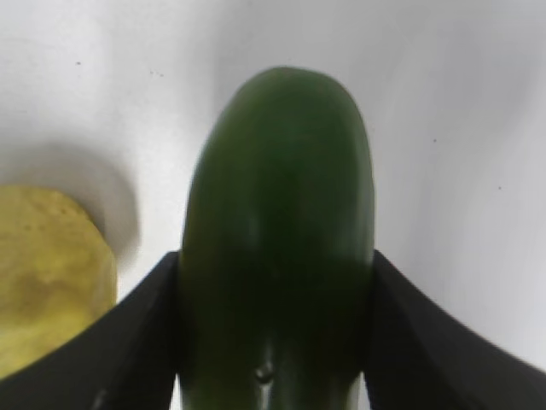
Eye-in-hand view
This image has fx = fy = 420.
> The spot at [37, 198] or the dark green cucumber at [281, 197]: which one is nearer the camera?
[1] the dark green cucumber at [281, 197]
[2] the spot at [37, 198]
[1] the dark green cucumber at [281, 197]
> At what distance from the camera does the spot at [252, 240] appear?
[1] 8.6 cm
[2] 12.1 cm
[1] 8.6 cm
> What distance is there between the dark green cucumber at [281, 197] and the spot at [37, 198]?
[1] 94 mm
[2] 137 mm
[1] 94 mm
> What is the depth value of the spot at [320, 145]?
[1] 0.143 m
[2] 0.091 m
[2] 0.091 m
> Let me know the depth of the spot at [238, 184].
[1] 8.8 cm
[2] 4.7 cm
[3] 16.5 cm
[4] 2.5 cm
[1] 8.8 cm
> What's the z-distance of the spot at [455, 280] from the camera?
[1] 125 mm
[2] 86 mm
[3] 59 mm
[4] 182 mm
[4] 182 mm
